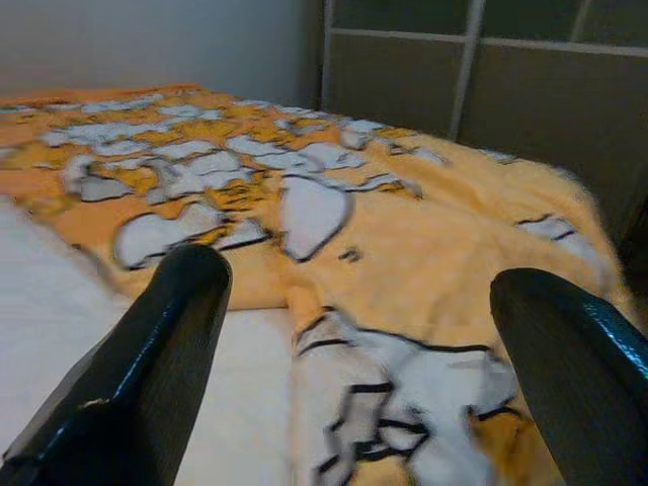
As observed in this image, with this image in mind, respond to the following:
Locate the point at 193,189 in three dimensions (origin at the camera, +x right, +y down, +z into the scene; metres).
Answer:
(-0.192, -0.078, 0.592)

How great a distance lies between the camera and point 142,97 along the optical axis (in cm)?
112.9

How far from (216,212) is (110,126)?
0.53 metres

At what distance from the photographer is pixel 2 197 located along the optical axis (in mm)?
570

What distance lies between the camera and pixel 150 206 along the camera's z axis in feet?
1.77

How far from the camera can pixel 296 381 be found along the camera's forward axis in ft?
1.04

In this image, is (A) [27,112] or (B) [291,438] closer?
(B) [291,438]

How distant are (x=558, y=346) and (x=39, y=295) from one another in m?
0.46

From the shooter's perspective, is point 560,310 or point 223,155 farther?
point 223,155

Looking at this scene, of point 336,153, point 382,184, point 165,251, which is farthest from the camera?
point 336,153

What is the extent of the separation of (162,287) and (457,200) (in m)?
0.59

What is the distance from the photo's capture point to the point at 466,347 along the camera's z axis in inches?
14.31

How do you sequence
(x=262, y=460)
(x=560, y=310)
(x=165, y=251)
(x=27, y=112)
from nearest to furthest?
(x=560, y=310), (x=262, y=460), (x=165, y=251), (x=27, y=112)

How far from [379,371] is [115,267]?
294 mm

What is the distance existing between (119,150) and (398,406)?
0.69 m

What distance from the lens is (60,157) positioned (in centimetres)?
69.4

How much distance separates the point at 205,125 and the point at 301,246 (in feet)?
2.08

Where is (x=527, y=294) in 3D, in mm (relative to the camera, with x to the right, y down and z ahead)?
(44, 11, 89)

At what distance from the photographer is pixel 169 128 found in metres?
0.89

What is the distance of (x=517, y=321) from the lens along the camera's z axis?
0.09 m

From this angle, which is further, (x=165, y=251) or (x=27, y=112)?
(x=27, y=112)

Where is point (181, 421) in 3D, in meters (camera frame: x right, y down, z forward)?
(-0.026, 0.032, 0.074)

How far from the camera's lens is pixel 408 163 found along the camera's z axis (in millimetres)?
718
